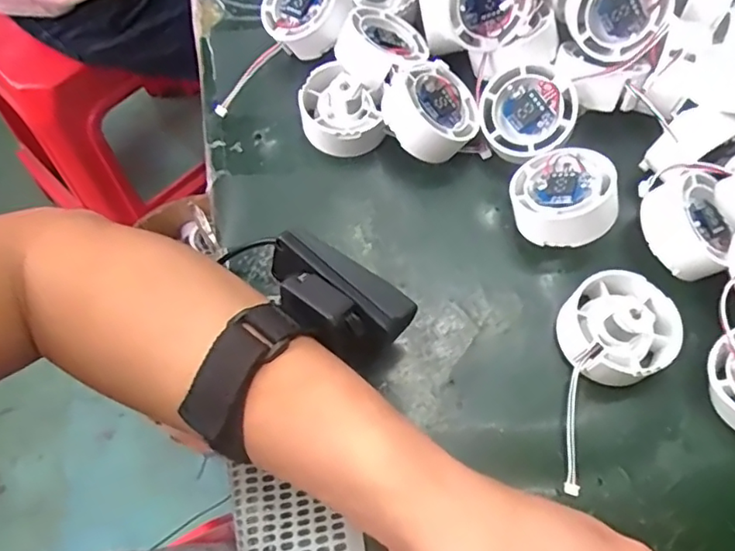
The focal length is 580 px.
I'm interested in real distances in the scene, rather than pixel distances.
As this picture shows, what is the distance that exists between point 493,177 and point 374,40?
0.355 feet

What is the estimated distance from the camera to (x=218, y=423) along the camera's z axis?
23.2 cm

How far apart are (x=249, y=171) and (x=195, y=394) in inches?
6.54

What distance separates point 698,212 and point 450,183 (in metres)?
0.133

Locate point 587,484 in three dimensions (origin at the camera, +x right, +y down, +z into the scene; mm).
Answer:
(102, 97, 268)

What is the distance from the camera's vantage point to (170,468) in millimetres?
1031

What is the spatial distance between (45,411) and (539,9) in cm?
115.0

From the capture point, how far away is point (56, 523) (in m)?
1.011

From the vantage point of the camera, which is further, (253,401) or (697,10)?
(697,10)

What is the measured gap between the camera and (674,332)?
0.971ft

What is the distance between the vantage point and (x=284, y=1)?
0.373 metres

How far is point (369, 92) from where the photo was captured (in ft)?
1.155

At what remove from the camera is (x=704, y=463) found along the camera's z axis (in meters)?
0.277

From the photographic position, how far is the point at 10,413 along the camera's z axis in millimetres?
1105

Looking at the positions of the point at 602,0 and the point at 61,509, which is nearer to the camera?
the point at 602,0

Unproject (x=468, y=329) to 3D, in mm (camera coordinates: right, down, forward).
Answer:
(55, 29, 312)

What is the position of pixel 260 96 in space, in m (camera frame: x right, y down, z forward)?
(-0.071, -0.119, 0.384)

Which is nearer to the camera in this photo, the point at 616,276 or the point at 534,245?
the point at 616,276

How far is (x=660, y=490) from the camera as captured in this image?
27.2 cm

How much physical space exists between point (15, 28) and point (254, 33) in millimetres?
602

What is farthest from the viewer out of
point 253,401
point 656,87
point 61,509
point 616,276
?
point 61,509

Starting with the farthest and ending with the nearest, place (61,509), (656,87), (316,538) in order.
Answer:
(61,509)
(656,87)
(316,538)

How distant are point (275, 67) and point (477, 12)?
0.444 feet
